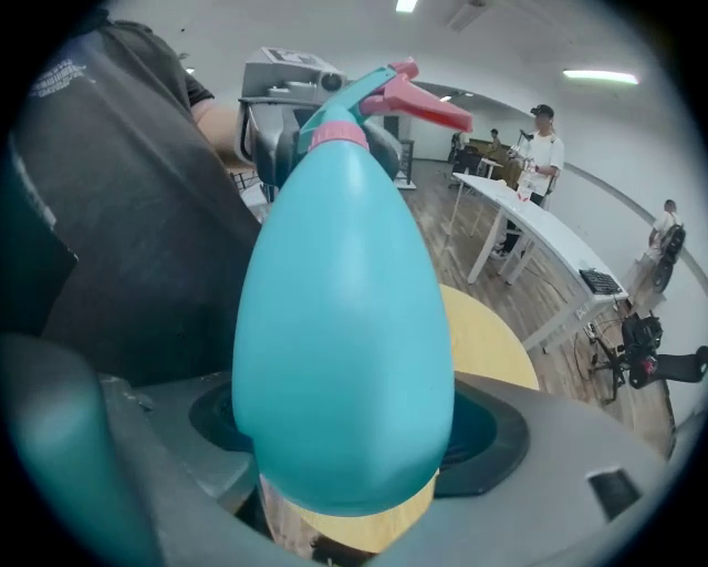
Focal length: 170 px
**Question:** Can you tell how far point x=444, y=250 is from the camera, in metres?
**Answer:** 1.96 m.

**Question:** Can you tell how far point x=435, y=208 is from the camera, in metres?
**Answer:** 2.89 m.

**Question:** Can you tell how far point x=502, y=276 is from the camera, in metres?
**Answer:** 1.57 m.

